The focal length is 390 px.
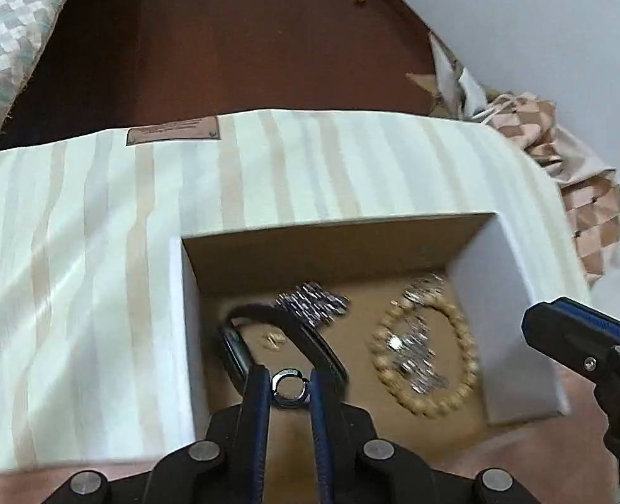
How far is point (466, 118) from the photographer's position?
2.506 feet

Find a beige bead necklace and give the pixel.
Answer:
(462, 351)

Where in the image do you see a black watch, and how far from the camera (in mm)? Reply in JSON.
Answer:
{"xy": [243, 344], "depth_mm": 190}

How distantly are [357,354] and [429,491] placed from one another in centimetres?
16.9

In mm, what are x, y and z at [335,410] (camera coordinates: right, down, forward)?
(7, 40, 93)

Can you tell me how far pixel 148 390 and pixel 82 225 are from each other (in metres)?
0.125

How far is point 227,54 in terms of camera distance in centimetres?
106.9

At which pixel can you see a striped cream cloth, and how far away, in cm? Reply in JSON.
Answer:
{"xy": [51, 288], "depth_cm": 21.1}

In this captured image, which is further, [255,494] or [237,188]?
[237,188]

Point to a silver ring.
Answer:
[290, 387]

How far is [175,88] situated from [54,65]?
0.503m

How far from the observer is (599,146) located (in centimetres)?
68.1

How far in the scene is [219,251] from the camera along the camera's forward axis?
0.185 m

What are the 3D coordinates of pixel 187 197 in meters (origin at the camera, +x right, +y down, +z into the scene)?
(-0.085, -0.038, 0.257)

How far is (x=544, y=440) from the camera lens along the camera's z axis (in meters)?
0.216

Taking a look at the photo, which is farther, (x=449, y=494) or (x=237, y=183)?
(x=237, y=183)

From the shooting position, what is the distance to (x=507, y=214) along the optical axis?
0.981ft

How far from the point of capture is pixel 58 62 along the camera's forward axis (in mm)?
983

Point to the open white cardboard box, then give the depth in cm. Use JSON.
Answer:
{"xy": [184, 325], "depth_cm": 15.3}

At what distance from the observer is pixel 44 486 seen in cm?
15.1

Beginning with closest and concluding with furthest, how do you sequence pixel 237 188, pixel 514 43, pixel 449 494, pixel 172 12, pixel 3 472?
pixel 449 494 < pixel 3 472 < pixel 237 188 < pixel 514 43 < pixel 172 12

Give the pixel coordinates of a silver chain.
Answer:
[313, 301]

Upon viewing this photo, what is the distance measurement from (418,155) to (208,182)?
0.174m
